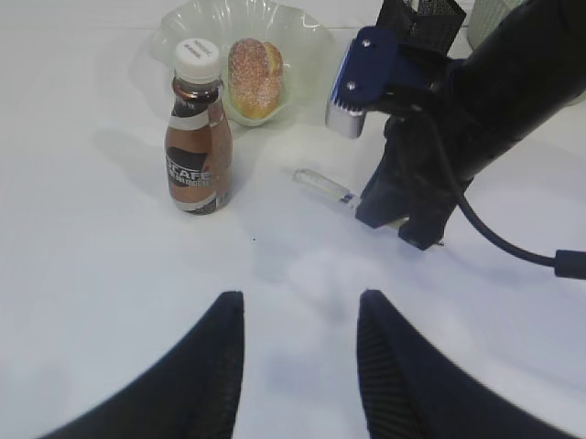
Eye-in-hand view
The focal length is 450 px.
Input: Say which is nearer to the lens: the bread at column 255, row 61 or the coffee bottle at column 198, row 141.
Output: The coffee bottle.
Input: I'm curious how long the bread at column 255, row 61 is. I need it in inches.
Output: 3.6 inches.
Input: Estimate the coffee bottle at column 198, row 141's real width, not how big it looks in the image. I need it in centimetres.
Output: 4.7 centimetres.
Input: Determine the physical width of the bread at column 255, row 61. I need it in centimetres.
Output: 5.9 centimetres.
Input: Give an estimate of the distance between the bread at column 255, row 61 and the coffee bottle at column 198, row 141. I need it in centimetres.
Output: 16.8 centimetres.
